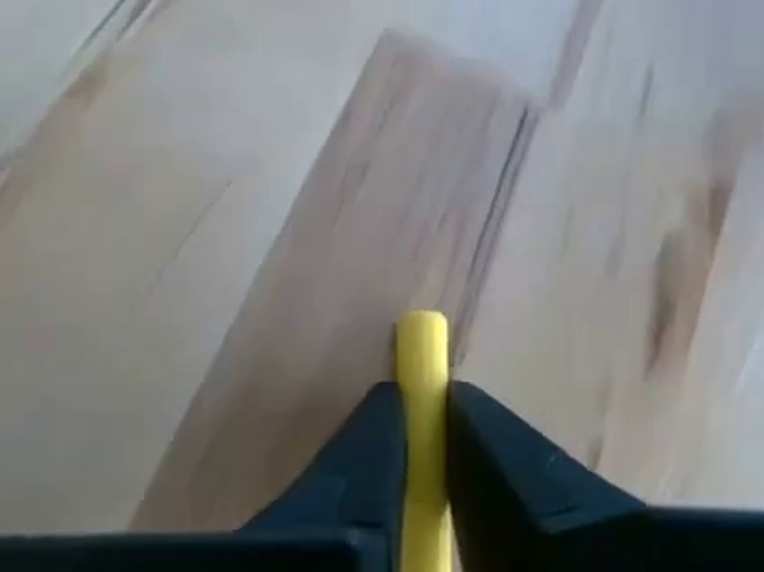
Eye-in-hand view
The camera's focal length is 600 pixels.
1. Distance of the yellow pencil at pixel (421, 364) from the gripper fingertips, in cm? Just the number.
1.1
